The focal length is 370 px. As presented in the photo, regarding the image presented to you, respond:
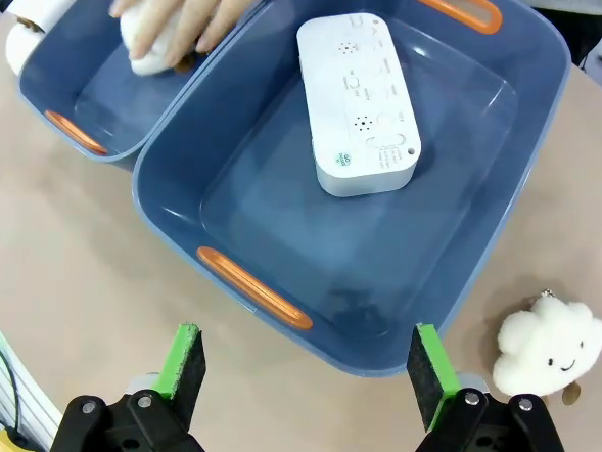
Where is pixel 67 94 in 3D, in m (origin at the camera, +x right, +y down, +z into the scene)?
(-0.243, -0.140, 0.317)

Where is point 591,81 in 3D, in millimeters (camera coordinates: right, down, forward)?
(306, -155, 281)

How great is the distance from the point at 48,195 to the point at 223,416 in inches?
11.26

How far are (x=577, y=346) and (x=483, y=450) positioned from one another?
0.18 meters

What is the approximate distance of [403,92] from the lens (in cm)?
23.4

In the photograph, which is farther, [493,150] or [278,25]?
[493,150]

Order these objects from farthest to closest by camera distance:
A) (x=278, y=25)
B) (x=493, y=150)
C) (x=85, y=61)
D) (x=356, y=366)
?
(x=85, y=61), (x=493, y=150), (x=278, y=25), (x=356, y=366)

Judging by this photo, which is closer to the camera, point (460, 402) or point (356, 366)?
point (460, 402)

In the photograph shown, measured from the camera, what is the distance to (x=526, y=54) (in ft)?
0.76

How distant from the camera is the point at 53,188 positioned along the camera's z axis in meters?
0.33

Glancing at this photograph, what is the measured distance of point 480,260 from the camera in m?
0.17

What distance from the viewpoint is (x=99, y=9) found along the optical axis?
0.29m

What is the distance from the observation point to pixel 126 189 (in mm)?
315

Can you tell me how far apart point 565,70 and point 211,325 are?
1.064 feet

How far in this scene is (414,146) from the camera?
22.7 centimetres

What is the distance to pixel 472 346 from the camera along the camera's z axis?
25.1 cm

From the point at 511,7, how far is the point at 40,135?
19.18 inches

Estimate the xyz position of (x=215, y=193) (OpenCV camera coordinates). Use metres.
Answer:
(-0.069, -0.026, 0.293)

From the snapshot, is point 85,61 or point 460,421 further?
point 85,61

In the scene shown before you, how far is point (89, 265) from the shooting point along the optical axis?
30.5cm

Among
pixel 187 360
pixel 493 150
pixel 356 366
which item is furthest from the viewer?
pixel 493 150

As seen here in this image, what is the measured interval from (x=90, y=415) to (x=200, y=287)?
0.684 ft

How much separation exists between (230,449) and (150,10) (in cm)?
34.6
